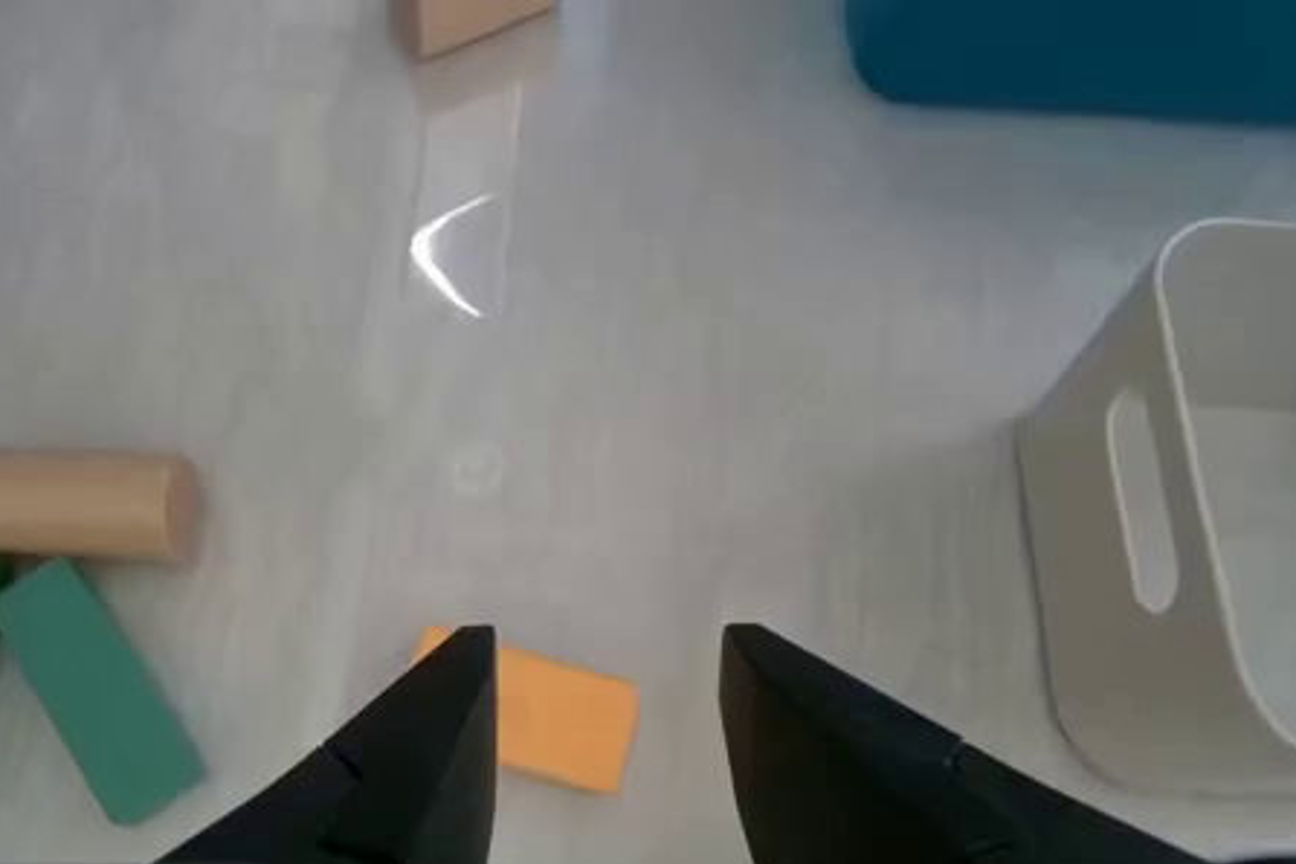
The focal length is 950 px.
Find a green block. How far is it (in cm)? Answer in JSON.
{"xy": [79, 665], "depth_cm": 24.6}
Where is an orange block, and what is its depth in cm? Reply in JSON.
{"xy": [563, 705], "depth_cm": 24.8}
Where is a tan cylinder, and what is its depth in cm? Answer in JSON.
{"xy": [94, 505], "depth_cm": 24.6}
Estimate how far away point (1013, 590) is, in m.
0.276
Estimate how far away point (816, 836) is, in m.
0.081
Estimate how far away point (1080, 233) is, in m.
0.325
